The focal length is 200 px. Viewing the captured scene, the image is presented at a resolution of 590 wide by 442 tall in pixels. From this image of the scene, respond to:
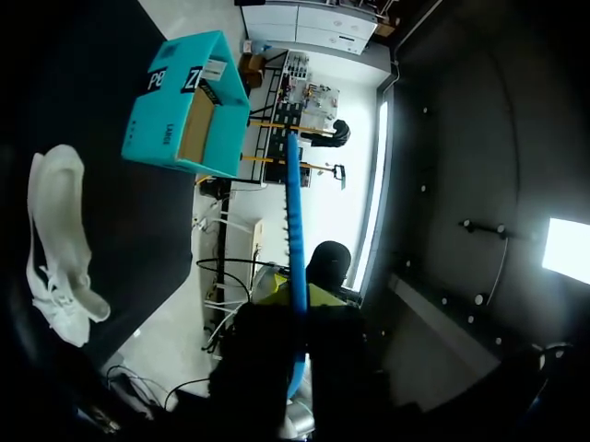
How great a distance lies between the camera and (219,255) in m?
3.229

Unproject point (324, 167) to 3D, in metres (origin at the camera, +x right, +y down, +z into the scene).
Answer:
(0.335, -0.652, 2.487)

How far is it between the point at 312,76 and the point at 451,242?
3.733 m

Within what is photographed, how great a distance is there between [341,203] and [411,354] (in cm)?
305.5

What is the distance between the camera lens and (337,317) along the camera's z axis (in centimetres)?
7.4

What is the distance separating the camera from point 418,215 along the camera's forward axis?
3097 mm

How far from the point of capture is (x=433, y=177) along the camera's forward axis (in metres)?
2.710

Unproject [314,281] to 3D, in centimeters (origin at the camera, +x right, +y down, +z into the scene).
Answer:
(2.5, 10.8, 31.0)

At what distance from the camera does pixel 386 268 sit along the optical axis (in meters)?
3.225

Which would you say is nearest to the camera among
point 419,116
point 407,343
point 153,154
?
point 153,154

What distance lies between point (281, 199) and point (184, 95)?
291.6 cm

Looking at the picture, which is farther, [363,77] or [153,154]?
[363,77]

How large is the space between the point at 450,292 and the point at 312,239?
2421 millimetres

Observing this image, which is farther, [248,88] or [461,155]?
[248,88]

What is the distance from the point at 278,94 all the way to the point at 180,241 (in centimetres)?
285.8

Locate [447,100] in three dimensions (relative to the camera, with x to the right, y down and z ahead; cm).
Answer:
(254.8, -199.6, 214.5)

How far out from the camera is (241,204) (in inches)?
123.97

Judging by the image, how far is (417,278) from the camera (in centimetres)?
278.5

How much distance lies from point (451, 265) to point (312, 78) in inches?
156.32

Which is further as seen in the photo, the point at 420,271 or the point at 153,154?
the point at 420,271

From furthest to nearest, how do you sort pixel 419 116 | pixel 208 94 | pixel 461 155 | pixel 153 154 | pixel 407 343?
pixel 419 116
pixel 407 343
pixel 461 155
pixel 208 94
pixel 153 154

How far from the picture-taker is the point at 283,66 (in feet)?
8.343

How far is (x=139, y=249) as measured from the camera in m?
0.346
